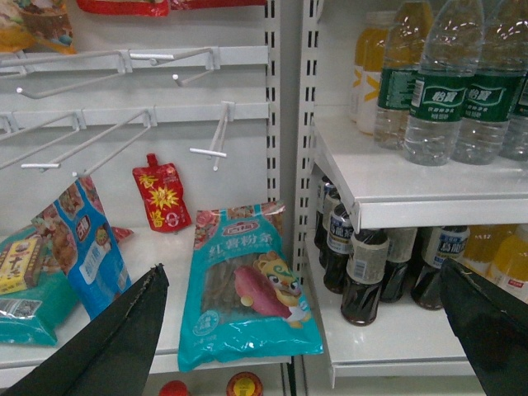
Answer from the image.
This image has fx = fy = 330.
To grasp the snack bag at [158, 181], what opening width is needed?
About 90 mm.

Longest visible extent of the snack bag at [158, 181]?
About 180 mm.

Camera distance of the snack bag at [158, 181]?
About 706 mm.

